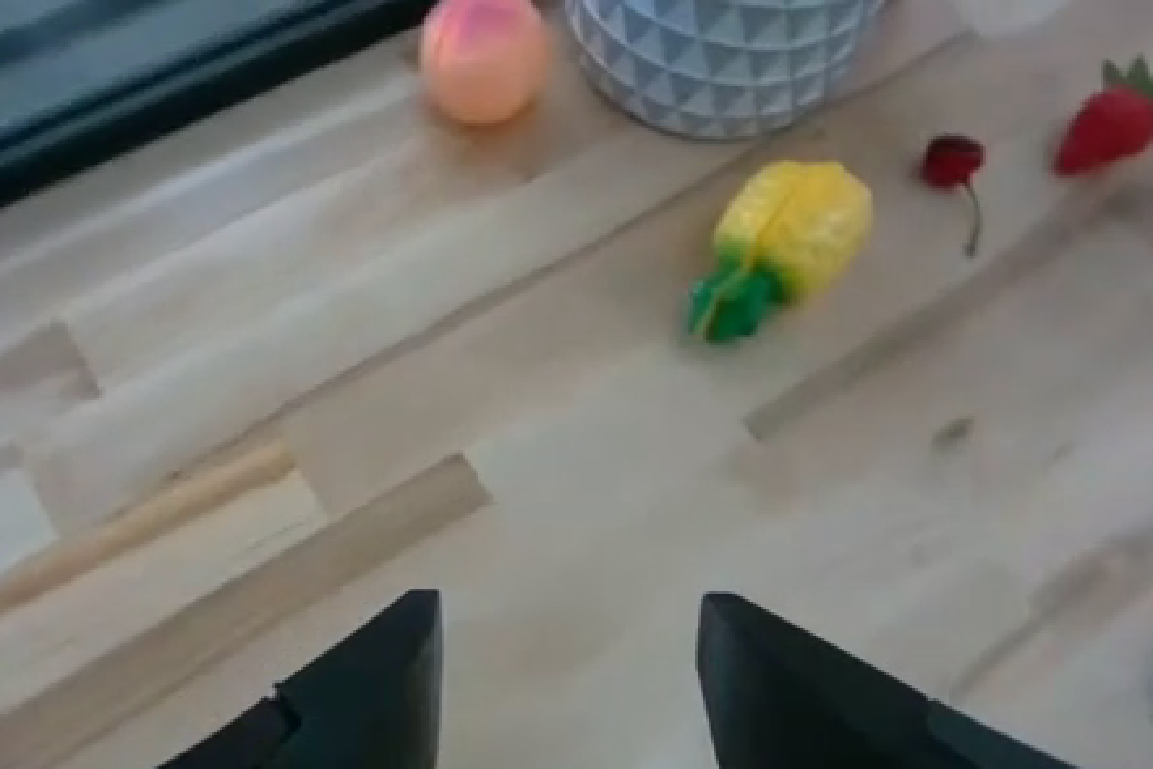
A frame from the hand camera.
Starting at the yellow pineapple in the picture, which horizontal direction leads toward the strawberry seen at (x=1120, y=121), left or right?
[A] left
[B] right
Answer:
B
Interpolating halfway from the strawberry seen at (x=1120, y=121) toward the yellow pineapple, is the new point to the left or right of where you started?
[A] right
[B] left
Answer:
B
